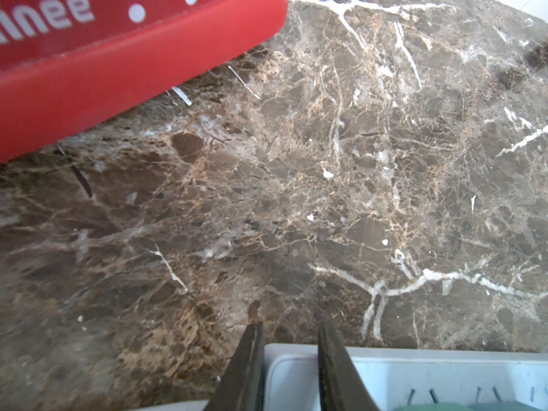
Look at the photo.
Which is more close to camera, the spot at pixel (136,235) or the spot at pixel (498,249)?

That's the spot at pixel (136,235).

What's the camera depth reading for the spot at pixel (79,127)? Measure in centimetres.

Depth: 10.2 centimeters.

Is the distance from the camera to the spot at pixel (76,28) smaller than the distance from the camera to the spot at pixel (398,260)? (Y/N)

Y.

Between the spot at pixel (153,359) and the spot at pixel (538,222), which is at greater depth?

The farther one is the spot at pixel (538,222).

Find the real distance, not the image one, between the spot at pixel (538,222) and the spot at pixel (76,28). Measure in centimetres.

Around 34.7 centimeters.

Checking: how far is the spot at pixel (79,127) from the spot at pixel (153,359)? Measure in centimetres.

9.7 centimeters

